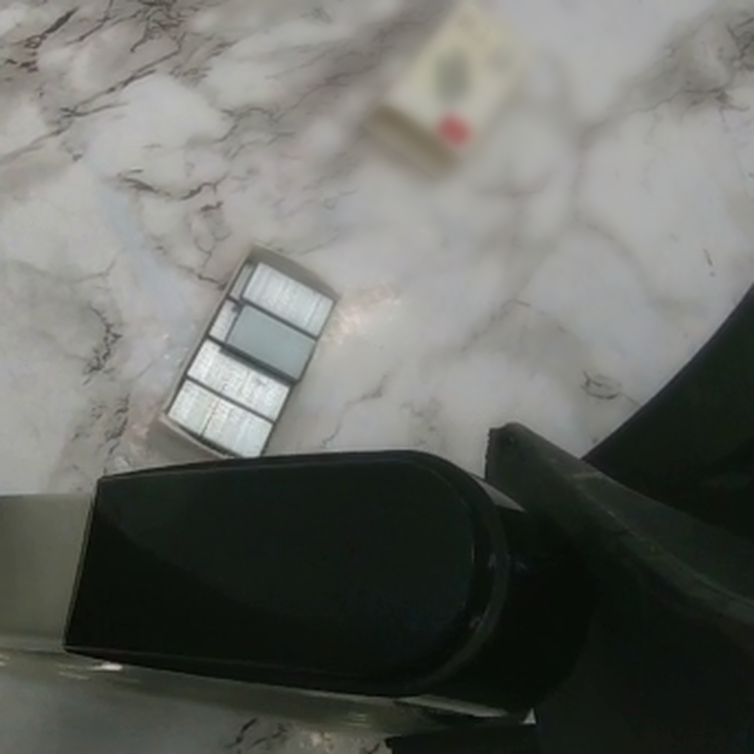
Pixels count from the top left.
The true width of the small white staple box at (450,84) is 0.03 m.
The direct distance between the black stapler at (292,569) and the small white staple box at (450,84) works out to 0.21 m.
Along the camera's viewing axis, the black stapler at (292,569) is 0.10 m out.
